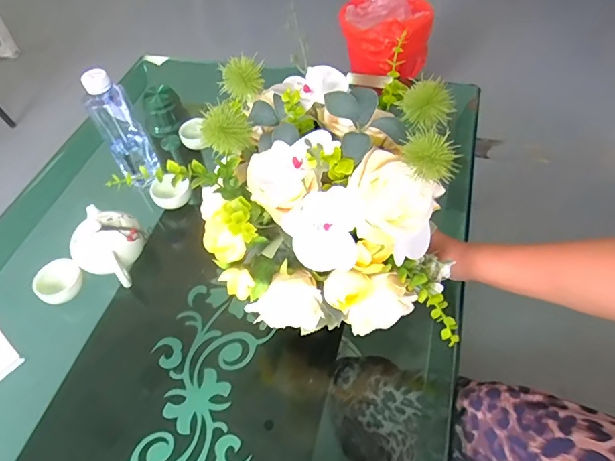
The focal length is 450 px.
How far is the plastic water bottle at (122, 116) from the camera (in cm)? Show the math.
Edges: (92, 68), (152, 176)
True size ≈ 17.9 cm
Size in pixels = √((152 - 92)² + (176 - 68)²) = 124 px
Distance = focal length × true size / size in pixels = 450 × 17.9 / 124 = 65.0 cm
